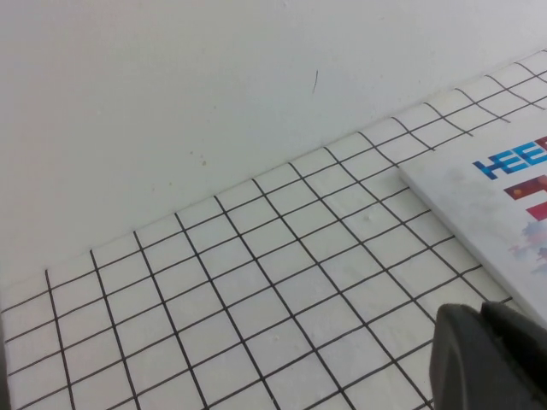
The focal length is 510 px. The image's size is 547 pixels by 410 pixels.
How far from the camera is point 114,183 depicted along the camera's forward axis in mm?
547

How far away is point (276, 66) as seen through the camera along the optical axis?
53.9cm

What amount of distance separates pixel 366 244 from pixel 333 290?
66mm

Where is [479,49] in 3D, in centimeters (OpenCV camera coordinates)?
(26.8, -20.6, 67.7)

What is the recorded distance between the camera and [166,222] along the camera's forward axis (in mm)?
604

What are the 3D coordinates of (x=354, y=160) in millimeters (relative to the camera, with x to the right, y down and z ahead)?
(98, -58, 627)

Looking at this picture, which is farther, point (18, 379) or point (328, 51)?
point (328, 51)

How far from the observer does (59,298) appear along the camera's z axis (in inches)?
21.52

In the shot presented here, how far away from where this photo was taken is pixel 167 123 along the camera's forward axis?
1.724ft

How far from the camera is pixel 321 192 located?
595mm

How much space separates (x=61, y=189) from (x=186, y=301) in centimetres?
17.0

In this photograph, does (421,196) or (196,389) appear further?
(421,196)

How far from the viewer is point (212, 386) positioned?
43.5 cm

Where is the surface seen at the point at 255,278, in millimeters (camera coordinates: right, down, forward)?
(-20, 73, 516)

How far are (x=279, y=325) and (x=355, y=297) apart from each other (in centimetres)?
7.6

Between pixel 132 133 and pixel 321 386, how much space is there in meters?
0.30

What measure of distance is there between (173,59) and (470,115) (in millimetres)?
378

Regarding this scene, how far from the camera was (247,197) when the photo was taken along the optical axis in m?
0.61

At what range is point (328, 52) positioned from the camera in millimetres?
559

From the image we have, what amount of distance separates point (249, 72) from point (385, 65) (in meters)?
0.18
